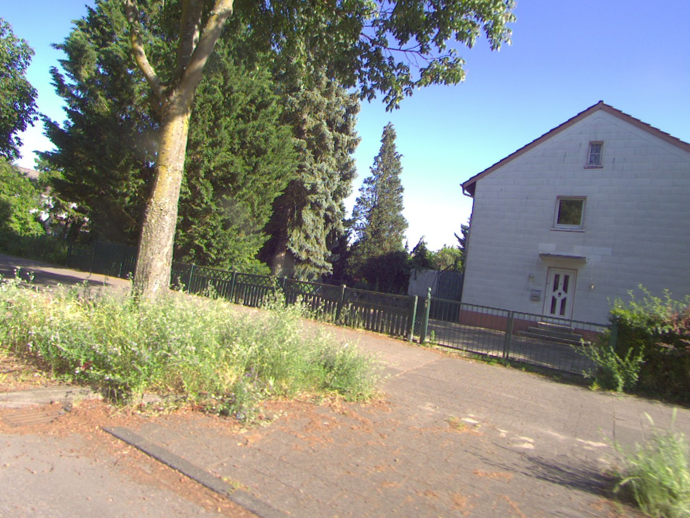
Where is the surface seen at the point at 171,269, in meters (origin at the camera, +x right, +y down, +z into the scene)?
(-2.40, 0.14, 5.82)

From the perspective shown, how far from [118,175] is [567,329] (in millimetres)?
15949

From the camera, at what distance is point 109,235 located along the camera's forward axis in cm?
1642

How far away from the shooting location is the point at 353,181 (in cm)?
2180

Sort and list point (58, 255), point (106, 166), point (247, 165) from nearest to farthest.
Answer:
1. point (106, 166)
2. point (247, 165)
3. point (58, 255)

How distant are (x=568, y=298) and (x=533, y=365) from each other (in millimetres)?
9464

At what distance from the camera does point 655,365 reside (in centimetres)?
751

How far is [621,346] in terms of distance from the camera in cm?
770

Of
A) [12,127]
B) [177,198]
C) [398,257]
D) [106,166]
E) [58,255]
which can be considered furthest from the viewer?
[398,257]

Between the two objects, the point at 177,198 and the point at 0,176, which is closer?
the point at 177,198

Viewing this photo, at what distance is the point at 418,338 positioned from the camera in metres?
9.83

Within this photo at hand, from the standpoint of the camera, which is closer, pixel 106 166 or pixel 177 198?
pixel 177 198

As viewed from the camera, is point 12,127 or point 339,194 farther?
point 339,194

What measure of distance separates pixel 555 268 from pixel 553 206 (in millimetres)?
2342

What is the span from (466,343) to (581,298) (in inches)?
284

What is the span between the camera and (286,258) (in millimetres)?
22684

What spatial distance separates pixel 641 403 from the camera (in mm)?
6736

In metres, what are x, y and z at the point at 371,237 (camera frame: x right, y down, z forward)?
(1.73, -1.36, 28.13)

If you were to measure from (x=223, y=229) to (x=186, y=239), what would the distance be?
4.07ft

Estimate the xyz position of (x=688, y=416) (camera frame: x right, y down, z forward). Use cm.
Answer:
(499, 220, 626)

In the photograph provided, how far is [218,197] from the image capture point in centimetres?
1457

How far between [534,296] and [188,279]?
12.9 metres

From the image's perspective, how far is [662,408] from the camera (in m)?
6.53
